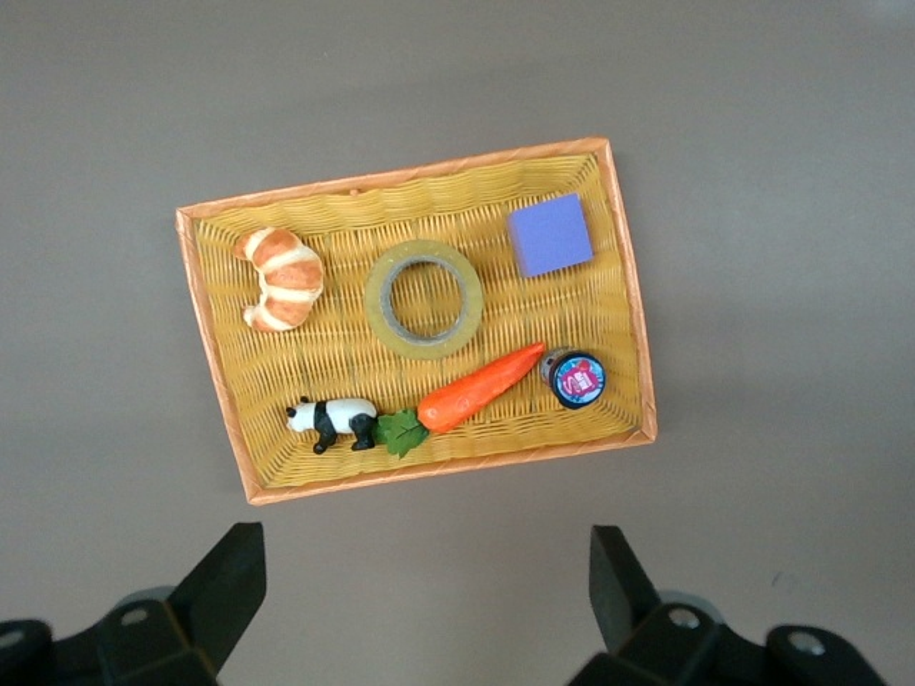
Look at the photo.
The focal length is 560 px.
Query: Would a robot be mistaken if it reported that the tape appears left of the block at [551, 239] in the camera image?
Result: no
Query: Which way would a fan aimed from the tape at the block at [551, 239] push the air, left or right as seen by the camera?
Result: right
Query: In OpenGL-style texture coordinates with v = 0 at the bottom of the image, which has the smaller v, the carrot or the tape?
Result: the carrot
